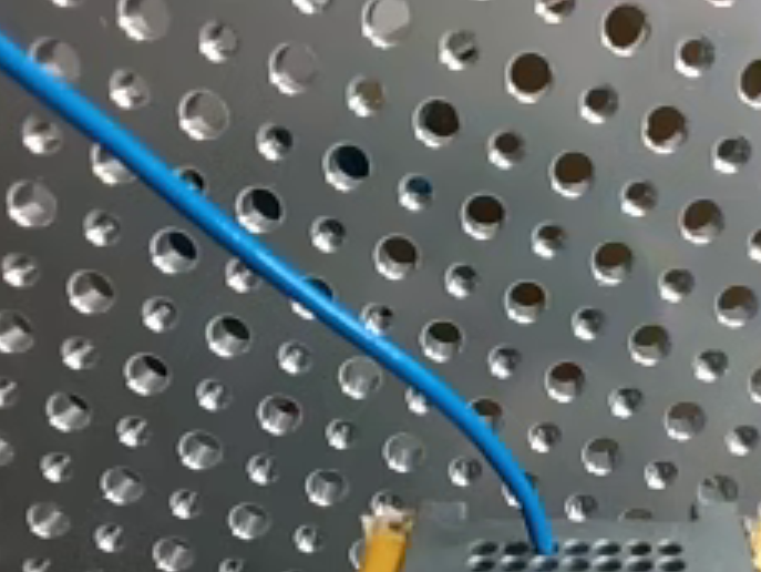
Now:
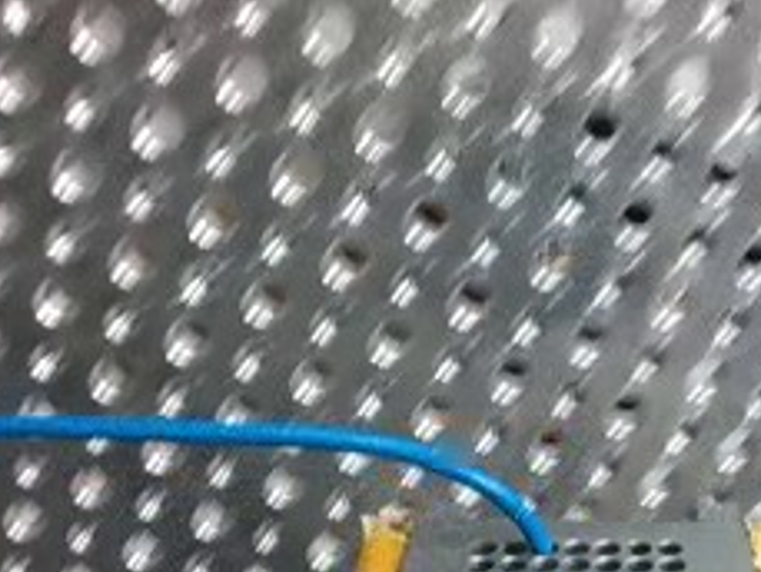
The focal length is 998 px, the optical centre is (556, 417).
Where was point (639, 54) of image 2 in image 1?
out of view
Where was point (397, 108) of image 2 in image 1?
out of view
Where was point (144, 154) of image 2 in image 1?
out of view
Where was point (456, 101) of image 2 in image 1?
out of view
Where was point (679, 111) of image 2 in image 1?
out of view
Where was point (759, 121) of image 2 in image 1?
out of view
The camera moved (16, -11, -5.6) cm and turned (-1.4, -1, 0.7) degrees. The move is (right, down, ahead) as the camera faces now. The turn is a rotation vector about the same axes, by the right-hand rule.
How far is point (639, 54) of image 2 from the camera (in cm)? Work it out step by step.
Same point in image 1: out of view, so can't triangulate
Depth by eye: about 19.8 cm
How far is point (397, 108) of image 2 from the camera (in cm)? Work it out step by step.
Same point in image 1: out of view, so can't triangulate
Depth by eye: about 20.2 cm
